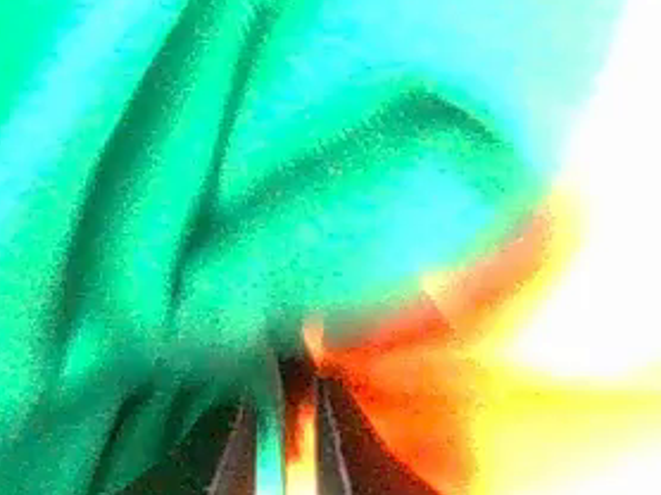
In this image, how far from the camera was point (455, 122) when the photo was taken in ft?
0.287

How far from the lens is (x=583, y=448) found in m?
0.118

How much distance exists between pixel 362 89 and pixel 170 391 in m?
0.044

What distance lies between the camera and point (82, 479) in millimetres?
106

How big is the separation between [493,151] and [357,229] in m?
0.016

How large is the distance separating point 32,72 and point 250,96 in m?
0.020

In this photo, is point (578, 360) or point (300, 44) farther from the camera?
point (578, 360)

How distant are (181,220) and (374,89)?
0.076ft

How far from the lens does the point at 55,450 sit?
103 millimetres

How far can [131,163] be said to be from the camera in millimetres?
88

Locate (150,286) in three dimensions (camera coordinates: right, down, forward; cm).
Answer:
(-1.9, 0.4, 9.5)

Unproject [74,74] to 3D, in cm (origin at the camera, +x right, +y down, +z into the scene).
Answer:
(-2.3, -1.5, 8.2)

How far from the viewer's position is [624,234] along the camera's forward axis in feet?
0.330

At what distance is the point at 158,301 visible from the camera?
97mm

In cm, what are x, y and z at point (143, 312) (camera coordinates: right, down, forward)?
(-2.0, 0.7, 9.7)

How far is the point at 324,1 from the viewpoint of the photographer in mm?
82

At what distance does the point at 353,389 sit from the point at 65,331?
0.040m

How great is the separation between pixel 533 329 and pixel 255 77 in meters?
0.045

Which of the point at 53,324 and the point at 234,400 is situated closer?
the point at 53,324

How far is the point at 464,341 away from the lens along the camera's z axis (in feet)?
0.362
